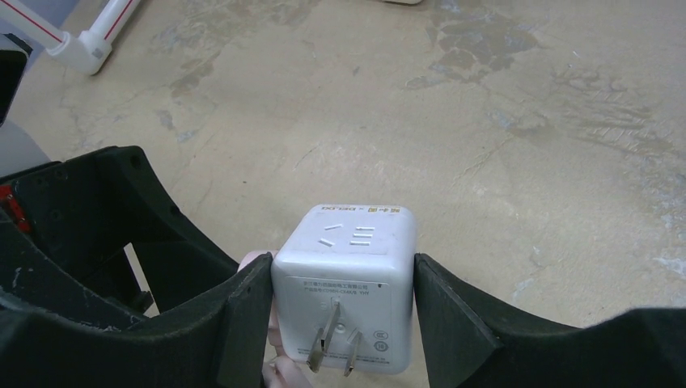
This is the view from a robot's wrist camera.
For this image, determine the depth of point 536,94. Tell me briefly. Roughly 28.1 cm from the viewpoint.
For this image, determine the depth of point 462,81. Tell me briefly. Roughly 30.3 cm from the viewpoint.
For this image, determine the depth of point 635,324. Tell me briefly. Roughly 4.0 cm from the viewpoint.
